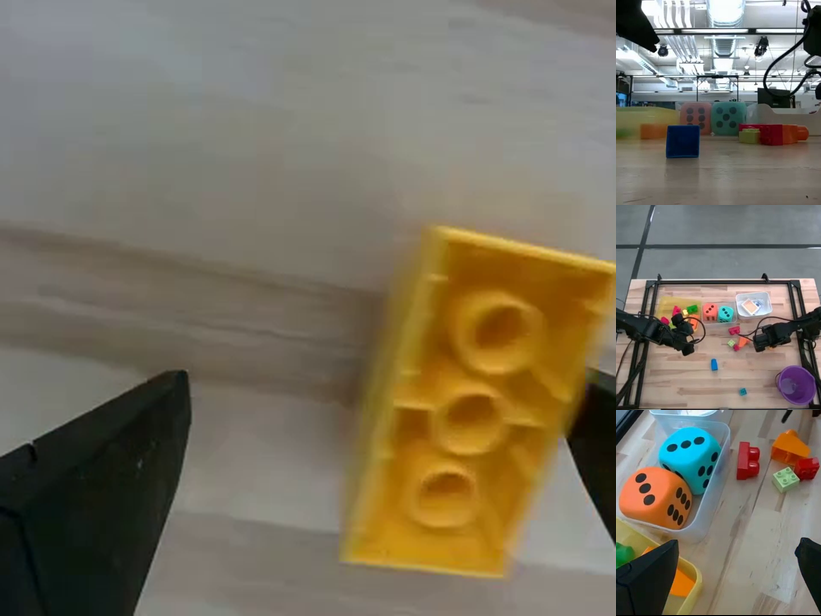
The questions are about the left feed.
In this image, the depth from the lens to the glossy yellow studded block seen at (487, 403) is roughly 9.6 cm.
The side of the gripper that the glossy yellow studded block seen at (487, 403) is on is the right.
